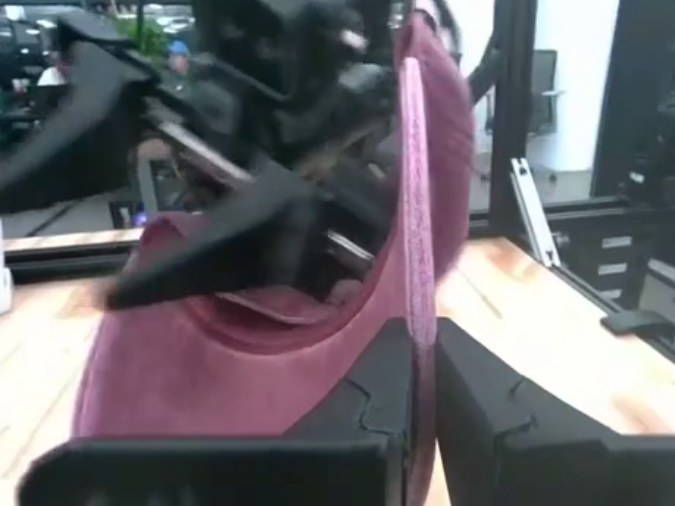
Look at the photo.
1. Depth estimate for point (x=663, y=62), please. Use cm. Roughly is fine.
It's about 215 centimeters away.
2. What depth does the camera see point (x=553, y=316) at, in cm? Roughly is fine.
Looks like 43 centimeters.
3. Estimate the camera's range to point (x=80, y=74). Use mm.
The camera is 211 millimeters from point (x=80, y=74).
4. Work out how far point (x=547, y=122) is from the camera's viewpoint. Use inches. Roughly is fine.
Roughly 144 inches.
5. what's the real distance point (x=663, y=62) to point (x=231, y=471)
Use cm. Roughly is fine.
Roughly 280 centimeters in a straight line.
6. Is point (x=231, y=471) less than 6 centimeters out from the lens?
Yes
